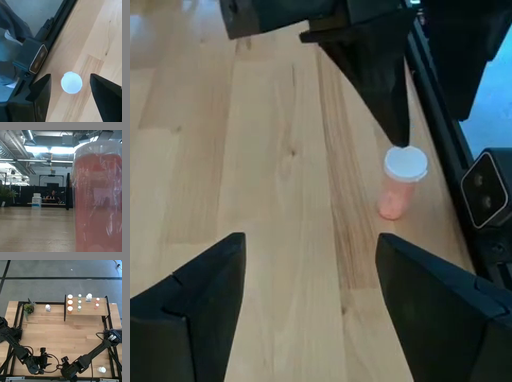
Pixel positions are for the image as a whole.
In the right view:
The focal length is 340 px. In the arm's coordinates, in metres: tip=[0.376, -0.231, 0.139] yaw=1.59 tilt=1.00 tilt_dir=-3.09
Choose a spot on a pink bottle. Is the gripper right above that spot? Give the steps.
Pink bottle: at (399, 186)
Going straight down, the gripper lands at: (307, 354)
Gap right in the picture ≈ 0.065 m
Gap up in the picture ≈ 0.092 m
Picture right, in the arm's axes = (cos(yaw), sin(yaw)) = (cos(1.59), sin(1.59)) = (-0.019, 1.000)
Picture up, in the arm's axes = (-sin(yaw), cos(yaw)) = (-1.000, -0.019)
Move = gap right × picture right + gap up × picture up = 0.065 × (-0.019, 1.000) + 0.092 × (-1.000, -0.019) = (-0.093, 0.063) m
New position = tip + move = (0.376, -0.231) + (-0.093, 0.063) = (0.283, -0.168) m
Length of the move = √((-0.093)² + 0.063²) = 0.112 m
Lined up (within 0.02 m)? 0.112 ≥ 0.02, so no
